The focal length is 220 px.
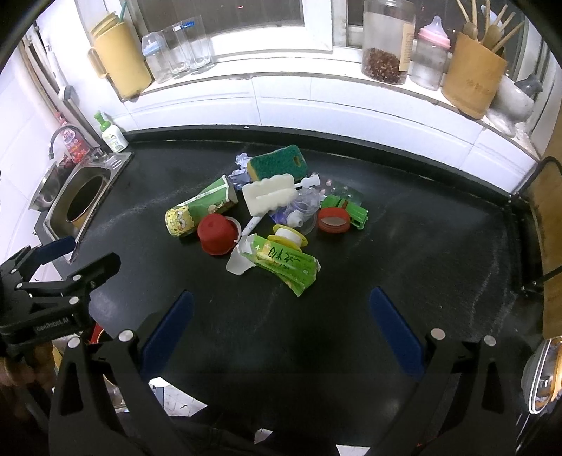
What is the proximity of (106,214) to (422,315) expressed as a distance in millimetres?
736

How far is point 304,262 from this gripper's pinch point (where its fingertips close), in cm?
16.4

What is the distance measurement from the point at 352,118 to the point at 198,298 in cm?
41.7

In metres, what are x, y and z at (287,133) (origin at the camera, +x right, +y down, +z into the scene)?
(0.011, -0.202, 0.416)

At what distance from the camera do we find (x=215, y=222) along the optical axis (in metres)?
0.327

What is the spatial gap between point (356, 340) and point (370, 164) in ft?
1.101

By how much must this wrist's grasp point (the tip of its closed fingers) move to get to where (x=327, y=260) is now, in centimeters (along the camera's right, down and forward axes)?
(6.8, 1.0, 19.6)

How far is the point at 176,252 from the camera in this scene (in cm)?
35.9

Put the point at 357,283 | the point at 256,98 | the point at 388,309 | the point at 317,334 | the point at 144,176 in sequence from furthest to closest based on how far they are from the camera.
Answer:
the point at 144,176 > the point at 256,98 > the point at 357,283 > the point at 317,334 > the point at 388,309

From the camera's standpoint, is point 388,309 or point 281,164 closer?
point 388,309

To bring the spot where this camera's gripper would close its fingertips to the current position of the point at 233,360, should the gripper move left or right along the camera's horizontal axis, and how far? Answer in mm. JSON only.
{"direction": "left", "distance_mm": 73}

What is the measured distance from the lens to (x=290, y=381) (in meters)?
0.248

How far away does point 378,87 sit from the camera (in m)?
0.273

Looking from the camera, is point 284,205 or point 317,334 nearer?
point 317,334

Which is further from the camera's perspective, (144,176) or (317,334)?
(144,176)

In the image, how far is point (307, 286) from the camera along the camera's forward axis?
0.285 metres

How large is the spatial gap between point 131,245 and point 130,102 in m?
0.429

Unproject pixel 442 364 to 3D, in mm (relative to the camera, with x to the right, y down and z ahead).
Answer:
(57, 48, 49)

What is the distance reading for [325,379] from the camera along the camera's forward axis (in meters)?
0.244

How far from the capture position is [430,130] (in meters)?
0.296

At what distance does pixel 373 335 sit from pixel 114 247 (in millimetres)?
543

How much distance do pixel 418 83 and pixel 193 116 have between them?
0.508m

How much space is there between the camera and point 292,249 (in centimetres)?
29.9

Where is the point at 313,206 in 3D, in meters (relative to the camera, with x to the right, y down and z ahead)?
(0.049, -0.037, 0.331)

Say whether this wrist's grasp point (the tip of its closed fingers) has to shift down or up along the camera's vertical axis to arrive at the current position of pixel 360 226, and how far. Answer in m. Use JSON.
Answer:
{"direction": "up", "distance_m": 0.043}

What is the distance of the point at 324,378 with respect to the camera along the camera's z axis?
0.802 ft

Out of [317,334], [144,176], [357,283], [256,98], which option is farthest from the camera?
[144,176]
